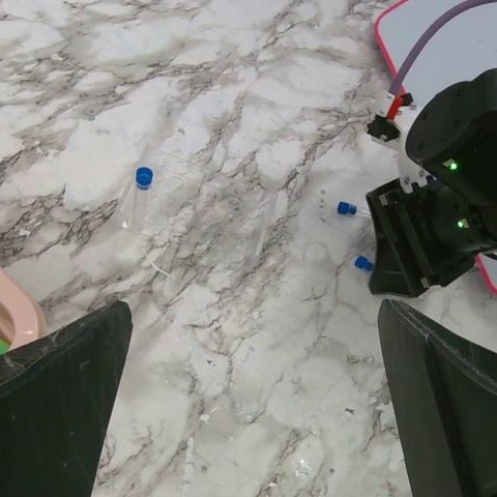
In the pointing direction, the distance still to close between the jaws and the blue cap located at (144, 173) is 0.191m.
